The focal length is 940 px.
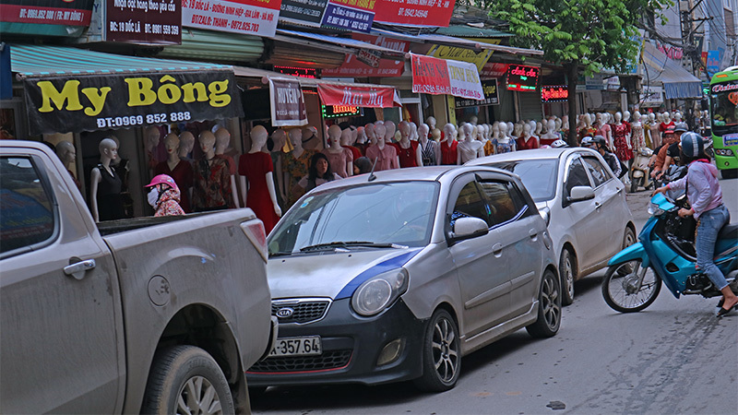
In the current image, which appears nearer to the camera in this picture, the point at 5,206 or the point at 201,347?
the point at 5,206

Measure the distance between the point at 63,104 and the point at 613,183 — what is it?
22.6 ft

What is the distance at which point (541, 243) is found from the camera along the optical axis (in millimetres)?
8406

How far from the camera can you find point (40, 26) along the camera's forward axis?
10188 mm

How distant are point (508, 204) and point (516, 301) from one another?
2.98 feet

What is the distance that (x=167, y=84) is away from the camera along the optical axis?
9562 millimetres

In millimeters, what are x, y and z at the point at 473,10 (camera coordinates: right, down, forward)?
(2881, -5419, 25875)

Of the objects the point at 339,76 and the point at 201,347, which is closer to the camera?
the point at 201,347

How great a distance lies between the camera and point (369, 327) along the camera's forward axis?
6164 millimetres

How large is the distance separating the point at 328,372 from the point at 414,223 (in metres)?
1.45

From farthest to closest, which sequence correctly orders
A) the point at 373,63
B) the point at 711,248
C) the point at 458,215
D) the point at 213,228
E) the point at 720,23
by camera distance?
the point at 720,23
the point at 373,63
the point at 711,248
the point at 458,215
the point at 213,228

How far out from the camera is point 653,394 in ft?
20.2

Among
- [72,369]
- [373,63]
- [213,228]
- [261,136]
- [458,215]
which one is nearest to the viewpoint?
[72,369]

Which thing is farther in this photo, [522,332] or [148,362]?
[522,332]

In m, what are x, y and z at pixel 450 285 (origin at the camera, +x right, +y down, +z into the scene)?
(0.59, 0.56, 6.75)

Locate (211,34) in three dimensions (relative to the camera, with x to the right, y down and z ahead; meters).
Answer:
(-2.23, -2.45, 13.32)

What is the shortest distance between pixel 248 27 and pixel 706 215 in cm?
750

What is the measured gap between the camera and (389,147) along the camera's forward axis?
15953 millimetres

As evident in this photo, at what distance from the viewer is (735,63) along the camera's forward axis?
63.9m

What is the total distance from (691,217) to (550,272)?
1.77m

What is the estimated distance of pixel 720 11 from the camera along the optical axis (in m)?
61.1

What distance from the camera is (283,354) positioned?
632cm

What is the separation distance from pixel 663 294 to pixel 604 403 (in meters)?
4.96
